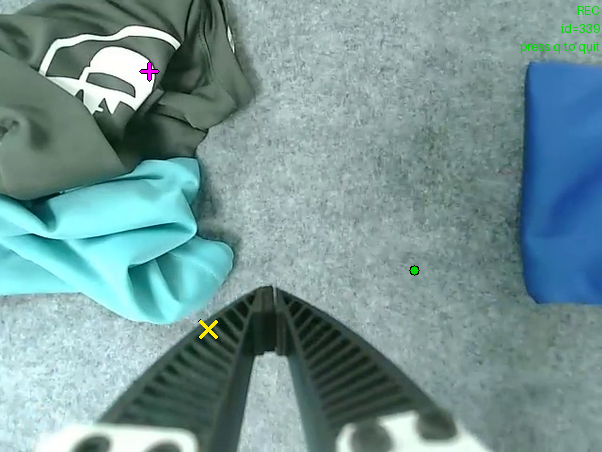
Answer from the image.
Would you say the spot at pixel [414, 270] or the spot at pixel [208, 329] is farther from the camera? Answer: the spot at pixel [414, 270]
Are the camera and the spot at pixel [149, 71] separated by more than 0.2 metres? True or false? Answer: true
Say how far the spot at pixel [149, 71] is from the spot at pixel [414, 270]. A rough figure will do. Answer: roughly 0.20 metres
